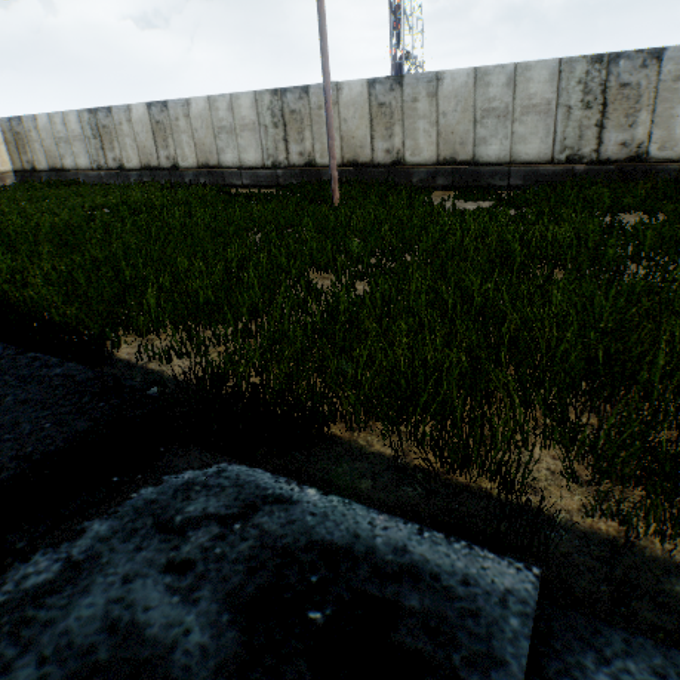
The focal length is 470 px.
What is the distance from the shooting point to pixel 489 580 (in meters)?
2.69

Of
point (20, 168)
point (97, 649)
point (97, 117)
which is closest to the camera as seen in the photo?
point (97, 649)

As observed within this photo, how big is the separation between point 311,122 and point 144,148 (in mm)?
9369

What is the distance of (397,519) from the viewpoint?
10.4 feet

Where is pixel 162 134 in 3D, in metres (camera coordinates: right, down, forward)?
(-8.05, -9.38, 20.86)

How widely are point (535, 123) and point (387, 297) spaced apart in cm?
1064

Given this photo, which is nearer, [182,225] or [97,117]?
[182,225]

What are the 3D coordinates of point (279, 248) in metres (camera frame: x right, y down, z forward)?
(-1.21, -1.86, 9.36)

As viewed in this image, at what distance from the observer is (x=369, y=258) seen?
8.35 metres

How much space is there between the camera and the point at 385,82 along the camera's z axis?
15.3 metres

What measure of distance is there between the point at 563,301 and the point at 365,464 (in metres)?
3.43

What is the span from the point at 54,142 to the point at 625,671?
99.2 ft

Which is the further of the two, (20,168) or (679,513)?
(20,168)

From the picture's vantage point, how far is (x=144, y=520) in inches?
122

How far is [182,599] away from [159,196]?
16398mm

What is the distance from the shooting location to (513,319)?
5.17m

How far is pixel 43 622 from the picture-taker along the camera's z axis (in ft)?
7.73

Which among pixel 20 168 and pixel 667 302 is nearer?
pixel 667 302

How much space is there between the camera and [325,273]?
8530 mm

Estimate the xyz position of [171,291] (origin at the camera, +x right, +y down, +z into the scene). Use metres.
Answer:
(-2.68, -0.81, 7.55)

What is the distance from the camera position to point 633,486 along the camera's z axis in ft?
11.3

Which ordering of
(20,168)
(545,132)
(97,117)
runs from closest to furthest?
(545,132)
(97,117)
(20,168)

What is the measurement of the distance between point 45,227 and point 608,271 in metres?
13.7
